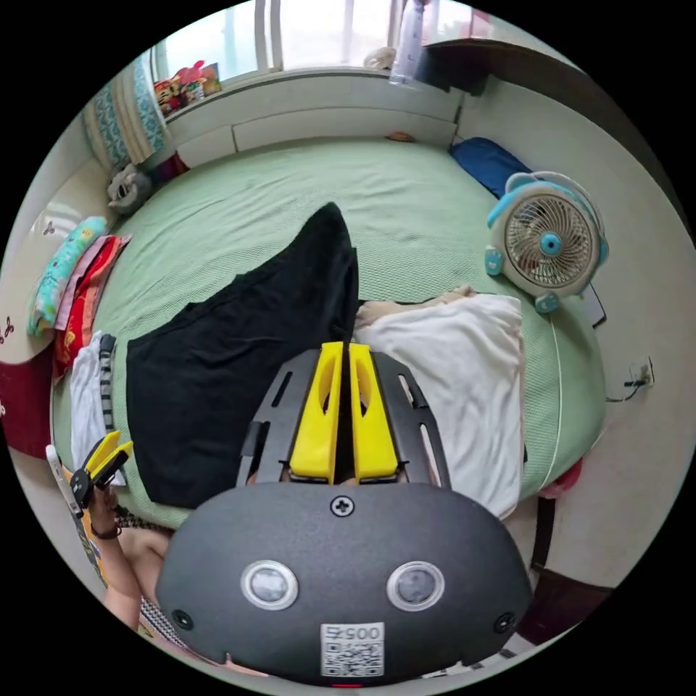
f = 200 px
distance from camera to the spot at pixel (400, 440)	59 mm
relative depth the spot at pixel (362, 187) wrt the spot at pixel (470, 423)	270 mm
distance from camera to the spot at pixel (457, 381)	188 mm
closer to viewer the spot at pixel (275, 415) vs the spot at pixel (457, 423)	The spot at pixel (275, 415)
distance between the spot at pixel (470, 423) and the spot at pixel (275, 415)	199 mm
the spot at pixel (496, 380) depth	197 mm
